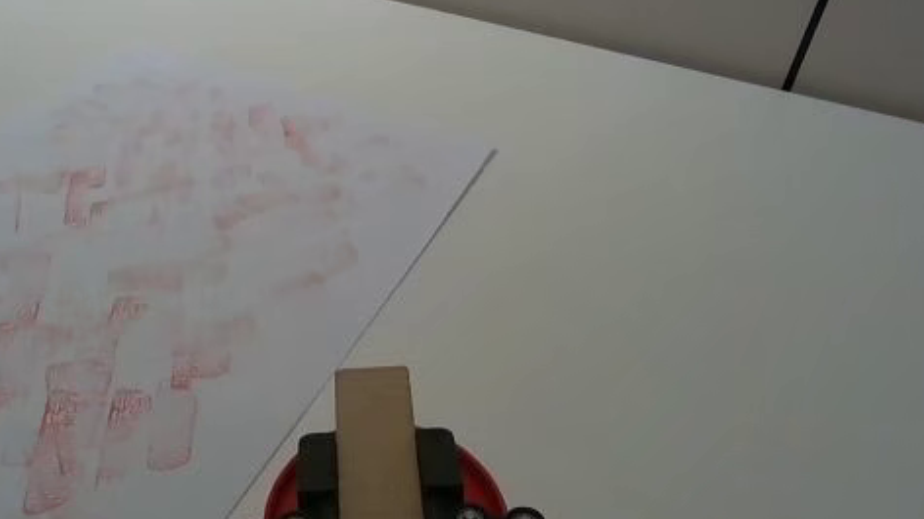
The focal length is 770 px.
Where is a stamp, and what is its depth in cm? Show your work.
Location: (376, 472)
Edge pixels: (338, 486), (422, 484)
Size in pixels = √((422 - 338)² + (486 - 484)²) = 84 px
Real size ≈ 1.7 cm
Depth = focal length × real size / size in pixels = 770 × 1.7 / 84 = 15.6 cm
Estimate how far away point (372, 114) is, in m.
0.374
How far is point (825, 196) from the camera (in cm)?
33.8
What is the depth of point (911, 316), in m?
0.283
